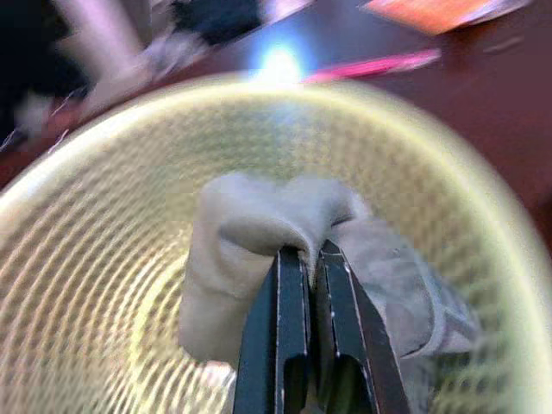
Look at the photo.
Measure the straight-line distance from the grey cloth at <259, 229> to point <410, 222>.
10.8 cm
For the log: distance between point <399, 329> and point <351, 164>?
11.6 cm
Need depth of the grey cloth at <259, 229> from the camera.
10.3 cm
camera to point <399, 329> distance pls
11.0 cm
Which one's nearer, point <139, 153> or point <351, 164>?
point <351, 164>
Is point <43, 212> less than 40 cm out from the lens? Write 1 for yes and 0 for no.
1
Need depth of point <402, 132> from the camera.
18.0 cm
